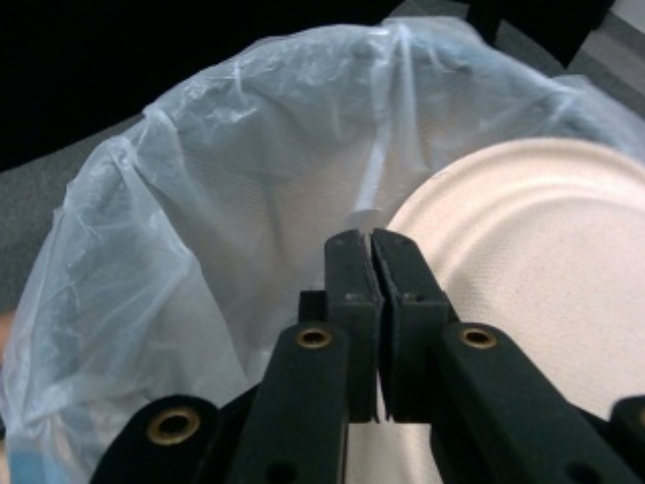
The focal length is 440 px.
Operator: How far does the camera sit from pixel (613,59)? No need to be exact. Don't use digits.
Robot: Sixty inches.
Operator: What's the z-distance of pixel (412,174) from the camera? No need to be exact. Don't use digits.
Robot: Ten inches.
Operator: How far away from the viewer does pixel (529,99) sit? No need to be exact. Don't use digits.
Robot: Eight inches.
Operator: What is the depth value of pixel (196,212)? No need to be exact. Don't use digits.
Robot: Nine inches.
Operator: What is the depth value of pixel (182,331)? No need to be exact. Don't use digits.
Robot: Eight inches.
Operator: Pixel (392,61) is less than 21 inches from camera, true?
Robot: Yes.
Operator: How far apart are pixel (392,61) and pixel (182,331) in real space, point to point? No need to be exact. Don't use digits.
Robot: Six inches.
